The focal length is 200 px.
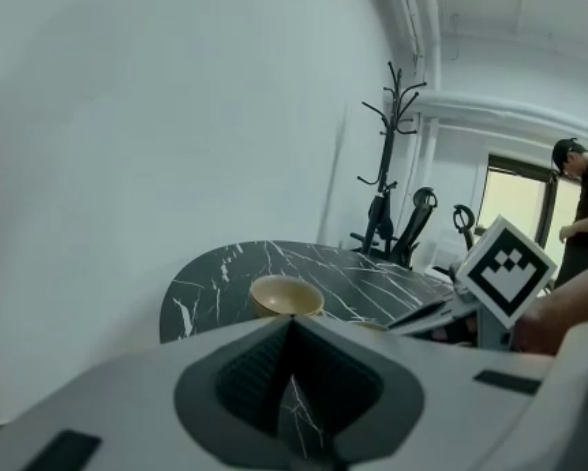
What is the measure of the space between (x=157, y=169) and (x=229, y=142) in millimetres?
271

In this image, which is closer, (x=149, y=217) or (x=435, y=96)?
(x=149, y=217)

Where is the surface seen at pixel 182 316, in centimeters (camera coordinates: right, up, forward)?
(-17.2, -12.9, 29.0)

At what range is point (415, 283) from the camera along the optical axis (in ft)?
2.039

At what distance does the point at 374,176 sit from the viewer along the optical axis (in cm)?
193.1

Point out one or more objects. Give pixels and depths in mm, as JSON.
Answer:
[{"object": "black coat stand", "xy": [388, 156], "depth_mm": 1062}]

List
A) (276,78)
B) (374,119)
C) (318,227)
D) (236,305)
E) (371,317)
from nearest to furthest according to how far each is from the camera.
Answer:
(236,305) → (371,317) → (276,78) → (318,227) → (374,119)

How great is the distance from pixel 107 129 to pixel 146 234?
315mm

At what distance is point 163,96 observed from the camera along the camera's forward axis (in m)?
0.434

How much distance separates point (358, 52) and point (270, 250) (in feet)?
5.058

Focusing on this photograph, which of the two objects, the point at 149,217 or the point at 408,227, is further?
the point at 408,227

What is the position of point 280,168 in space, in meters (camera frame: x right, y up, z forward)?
(-0.062, 0.306, 0.905)

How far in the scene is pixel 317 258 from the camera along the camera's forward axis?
2.241 ft

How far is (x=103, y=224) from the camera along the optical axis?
42.6cm

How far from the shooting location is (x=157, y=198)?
53.0 centimetres

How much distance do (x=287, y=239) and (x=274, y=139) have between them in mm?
523

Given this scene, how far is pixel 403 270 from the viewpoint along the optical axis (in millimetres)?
718

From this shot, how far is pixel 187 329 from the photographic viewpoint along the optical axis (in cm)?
26.7
